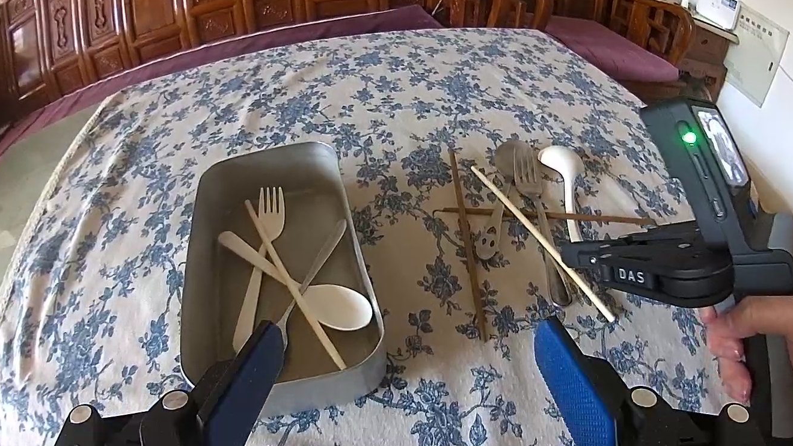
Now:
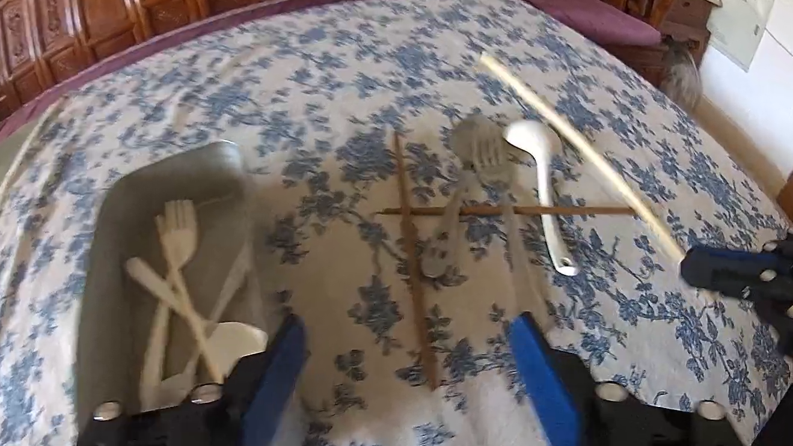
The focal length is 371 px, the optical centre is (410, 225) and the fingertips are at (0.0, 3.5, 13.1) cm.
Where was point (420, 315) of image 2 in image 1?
[475, 287]
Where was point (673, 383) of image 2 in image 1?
[669, 354]
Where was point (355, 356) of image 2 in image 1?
[424, 314]
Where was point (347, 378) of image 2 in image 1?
[418, 330]
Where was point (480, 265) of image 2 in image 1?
[519, 254]
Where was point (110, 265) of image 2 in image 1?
[205, 236]
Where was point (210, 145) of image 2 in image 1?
[299, 144]
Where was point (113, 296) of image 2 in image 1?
[206, 261]
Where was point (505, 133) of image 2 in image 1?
[539, 156]
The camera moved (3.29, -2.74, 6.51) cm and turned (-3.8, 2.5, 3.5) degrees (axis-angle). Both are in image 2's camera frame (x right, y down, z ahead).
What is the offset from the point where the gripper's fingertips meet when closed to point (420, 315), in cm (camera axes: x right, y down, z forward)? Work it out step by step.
In image 1: (475, 287)
Lens distortion: small
With the camera's turn undone = (475, 287) rotated by (3.8, -2.5, -3.5) degrees = (461, 258)
Disparity in y = 258 − 315 = -57 px
Pixels from centre = 258 − 225 = 33 px
Depth = (focal length × move down − pixels from centre × move ahead) ÷ disparity = (371 × (-2.74) − 33 × 6.51) ÷ (-57) = (-1016.54 − 214.83) ÷ (-57) = -1231.37 ÷ (-57) = 21.6 cm
Right of the camera = (x − centre x) × depth ÷ focal length = (420 − 410) × 21.6 ÷ 371 = 0.6 cm
Down from the camera = (y − centre y) × depth ÷ focal length = (315 − 225) × 21.6 ÷ 371 = 5.2 cm
Offset = (right, down, depth) − fingertips = (0.6, 5.2, 21.6) − (0.0, 3.5, 13.1) = (0.6, 1.7, 8.5) cm
Is that point where the fingertips would close? no
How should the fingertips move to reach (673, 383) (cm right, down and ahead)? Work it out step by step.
In image 1: (669, 354)
Lens distortion: too large to triangulate
Depth ≈ 17.6 cm
Right of the camera ≈ 16.8 cm
Down from the camera ≈ 10.1 cm
Offset = (right, down, depth) − fingertips = (16.8, 10.1, 17.6) − (0.0, 3.5, 13.1) = (16.8, 6.6, 4.5) cm
Is that point where the fingertips would close? no
